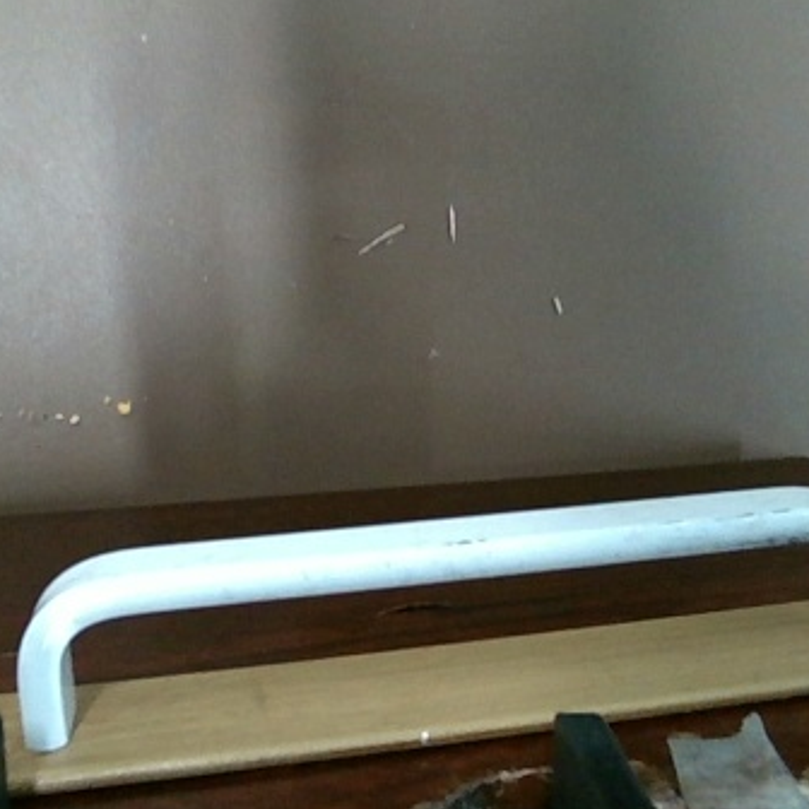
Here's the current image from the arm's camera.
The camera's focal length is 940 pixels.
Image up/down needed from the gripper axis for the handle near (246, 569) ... Up
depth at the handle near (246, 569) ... 16cm
